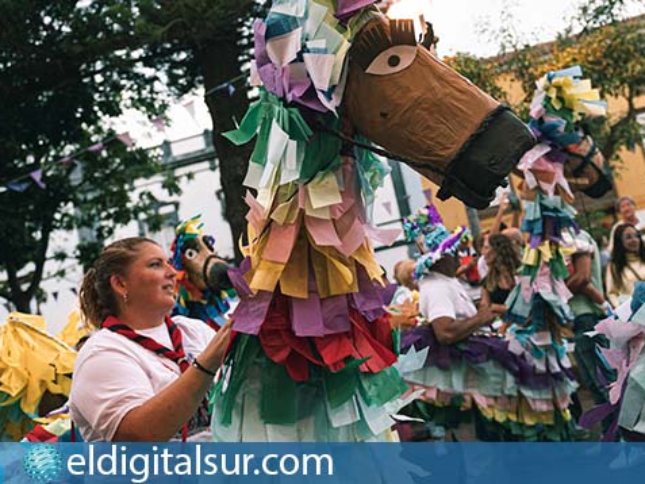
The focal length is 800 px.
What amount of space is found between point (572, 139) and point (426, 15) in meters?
2.66

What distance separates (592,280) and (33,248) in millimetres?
8302

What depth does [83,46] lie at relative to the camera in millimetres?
8061

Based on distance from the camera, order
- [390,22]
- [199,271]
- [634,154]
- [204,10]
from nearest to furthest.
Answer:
1. [390,22]
2. [199,271]
3. [204,10]
4. [634,154]

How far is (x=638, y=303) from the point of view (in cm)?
255

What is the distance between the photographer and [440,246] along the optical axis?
511 centimetres

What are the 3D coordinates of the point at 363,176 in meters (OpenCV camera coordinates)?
(0.11, -0.18, 2.20)

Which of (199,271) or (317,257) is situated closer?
(317,257)

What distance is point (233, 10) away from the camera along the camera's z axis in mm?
7186

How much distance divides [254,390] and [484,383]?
3315 millimetres

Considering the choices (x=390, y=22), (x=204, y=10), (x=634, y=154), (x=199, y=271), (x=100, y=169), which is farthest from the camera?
(x=634, y=154)

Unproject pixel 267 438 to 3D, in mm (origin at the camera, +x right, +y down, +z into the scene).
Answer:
(-141, 502, 2047)

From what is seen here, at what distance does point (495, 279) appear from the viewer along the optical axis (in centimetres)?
590

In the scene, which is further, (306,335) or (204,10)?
(204,10)

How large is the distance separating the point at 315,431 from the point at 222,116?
5.08m

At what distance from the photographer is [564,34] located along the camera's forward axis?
16258mm

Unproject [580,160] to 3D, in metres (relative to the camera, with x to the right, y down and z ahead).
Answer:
(1.57, -0.50, 4.82)

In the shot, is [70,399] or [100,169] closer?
[70,399]

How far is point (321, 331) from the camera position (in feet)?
6.70

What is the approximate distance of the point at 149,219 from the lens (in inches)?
581

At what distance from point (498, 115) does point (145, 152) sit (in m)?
11.1

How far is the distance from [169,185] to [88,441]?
12.7m

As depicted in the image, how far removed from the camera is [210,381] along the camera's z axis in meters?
2.01
